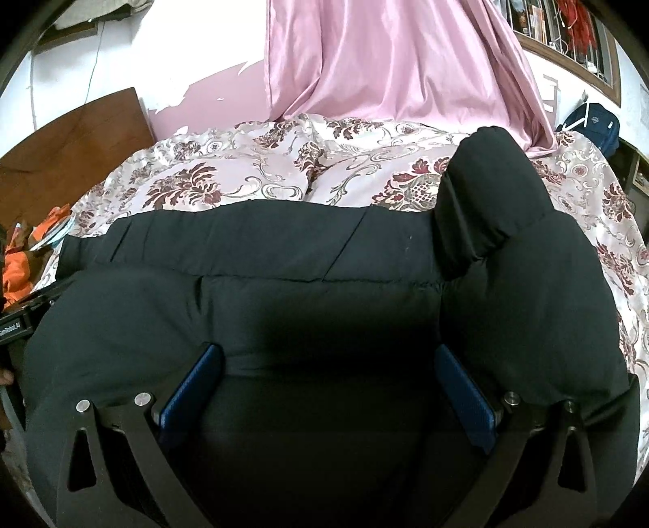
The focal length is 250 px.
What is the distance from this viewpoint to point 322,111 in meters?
0.846

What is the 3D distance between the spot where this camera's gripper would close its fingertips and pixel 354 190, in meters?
0.243

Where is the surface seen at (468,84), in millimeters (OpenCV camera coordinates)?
(502, -669, 574)

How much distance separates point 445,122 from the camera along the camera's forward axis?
0.708 m

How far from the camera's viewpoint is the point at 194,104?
0.944 metres

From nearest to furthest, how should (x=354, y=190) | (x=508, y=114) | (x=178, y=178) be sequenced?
(x=354, y=190), (x=178, y=178), (x=508, y=114)

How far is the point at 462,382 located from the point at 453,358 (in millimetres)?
13

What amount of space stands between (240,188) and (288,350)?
337 mm

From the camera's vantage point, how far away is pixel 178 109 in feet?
3.166

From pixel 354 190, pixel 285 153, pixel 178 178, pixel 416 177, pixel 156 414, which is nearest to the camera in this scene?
pixel 156 414

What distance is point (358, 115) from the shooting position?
0.849 m

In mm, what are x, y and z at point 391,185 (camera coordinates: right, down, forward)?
(78, -106, 276)

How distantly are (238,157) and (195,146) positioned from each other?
0.513 m

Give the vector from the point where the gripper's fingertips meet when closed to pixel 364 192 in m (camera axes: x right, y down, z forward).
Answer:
(0.047, -0.140, 0.171)

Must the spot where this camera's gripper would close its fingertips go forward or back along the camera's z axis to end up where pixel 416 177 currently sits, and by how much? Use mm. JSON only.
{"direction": "forward", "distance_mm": 136}

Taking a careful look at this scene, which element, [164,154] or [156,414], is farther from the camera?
[164,154]

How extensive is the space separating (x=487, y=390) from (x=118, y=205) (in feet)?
1.967

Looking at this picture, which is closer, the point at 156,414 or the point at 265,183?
the point at 156,414

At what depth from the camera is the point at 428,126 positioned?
64.6cm

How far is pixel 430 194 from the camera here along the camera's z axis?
23.3 cm

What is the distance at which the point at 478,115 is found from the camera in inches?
25.73

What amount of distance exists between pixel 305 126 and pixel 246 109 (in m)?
0.581

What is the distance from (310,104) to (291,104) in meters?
0.079

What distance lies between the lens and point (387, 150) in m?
0.350

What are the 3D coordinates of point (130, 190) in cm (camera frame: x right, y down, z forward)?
(-65.9, -28.2, 60.8)

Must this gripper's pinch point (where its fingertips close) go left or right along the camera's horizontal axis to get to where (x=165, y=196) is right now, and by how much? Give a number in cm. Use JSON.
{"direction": "left", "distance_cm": 26.9}

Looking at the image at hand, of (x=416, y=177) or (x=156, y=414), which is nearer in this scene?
(x=156, y=414)
